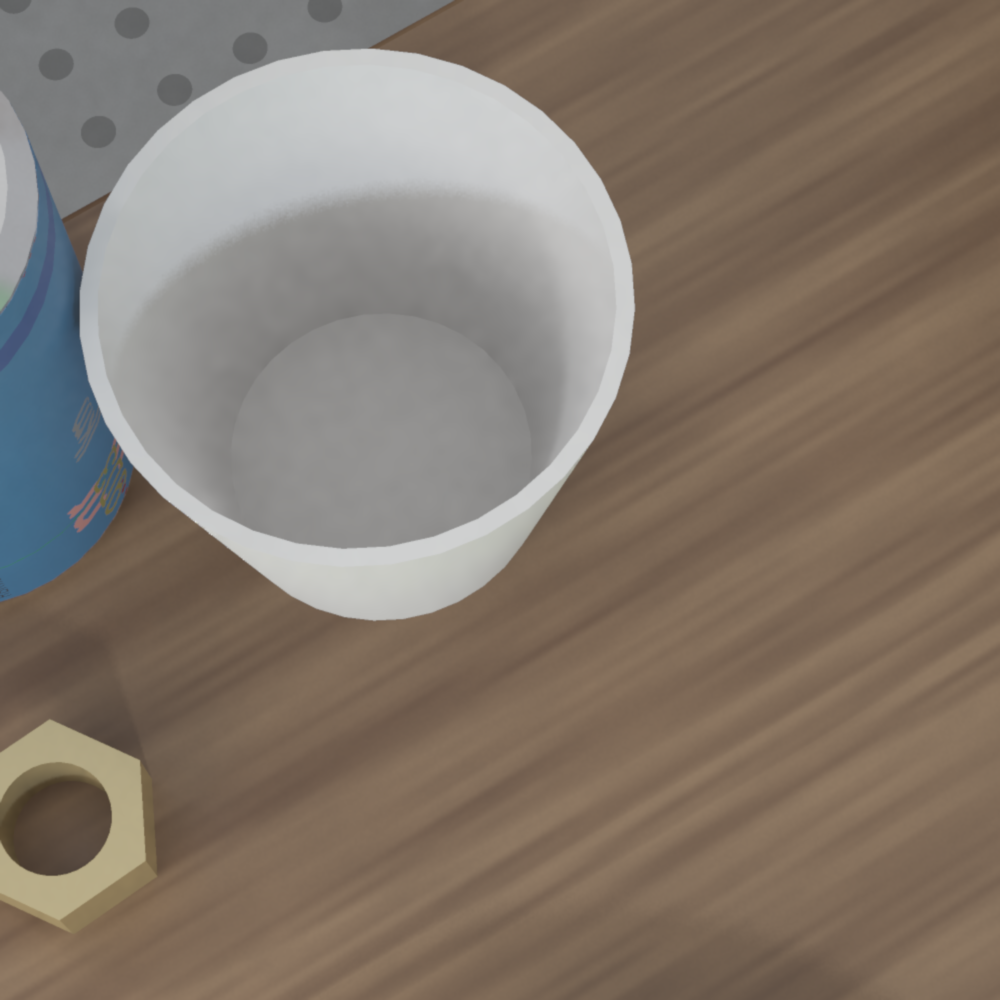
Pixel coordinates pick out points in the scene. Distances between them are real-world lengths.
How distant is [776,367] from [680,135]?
5.3cm

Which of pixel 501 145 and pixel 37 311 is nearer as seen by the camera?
pixel 37 311

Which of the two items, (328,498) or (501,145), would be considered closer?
(501,145)

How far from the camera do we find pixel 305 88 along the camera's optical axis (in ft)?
1.554

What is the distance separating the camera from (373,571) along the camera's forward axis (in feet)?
1.481

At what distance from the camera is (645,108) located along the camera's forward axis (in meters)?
0.560

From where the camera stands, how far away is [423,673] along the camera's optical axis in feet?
1.722

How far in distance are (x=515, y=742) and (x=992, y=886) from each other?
9.3 centimetres

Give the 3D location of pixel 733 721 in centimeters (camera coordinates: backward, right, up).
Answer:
(-52.2, 4.4, -4.2)

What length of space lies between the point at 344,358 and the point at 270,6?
77.4 cm

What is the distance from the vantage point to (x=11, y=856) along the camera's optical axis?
0.505 metres

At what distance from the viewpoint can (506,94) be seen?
46.8 cm

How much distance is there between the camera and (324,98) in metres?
0.477

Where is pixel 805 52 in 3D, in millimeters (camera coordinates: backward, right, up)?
(-563, 62, 91)

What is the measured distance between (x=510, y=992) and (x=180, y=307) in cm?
13.9

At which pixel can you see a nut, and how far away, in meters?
(124, 842), 0.499 meters

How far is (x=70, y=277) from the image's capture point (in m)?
0.457
